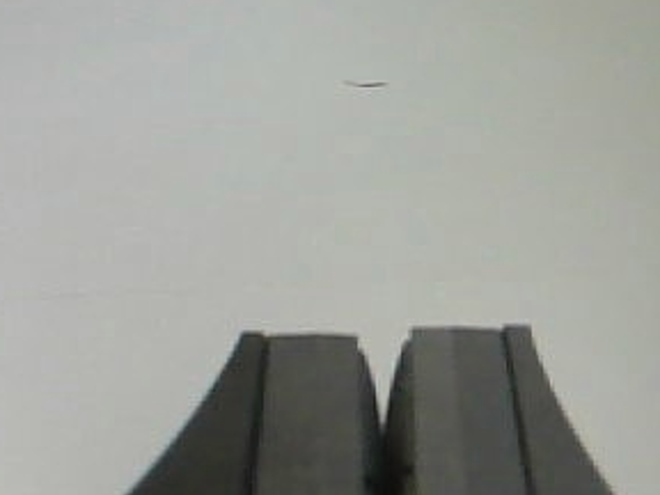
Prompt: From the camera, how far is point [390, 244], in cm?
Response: 162.2 cm

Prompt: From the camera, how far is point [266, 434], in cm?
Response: 11.2 cm

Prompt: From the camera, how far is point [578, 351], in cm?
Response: 141.3 cm

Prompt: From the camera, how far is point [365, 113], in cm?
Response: 192.1 cm

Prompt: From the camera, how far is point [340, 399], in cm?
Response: 11.7 cm

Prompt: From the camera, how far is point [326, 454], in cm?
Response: 11.0 cm

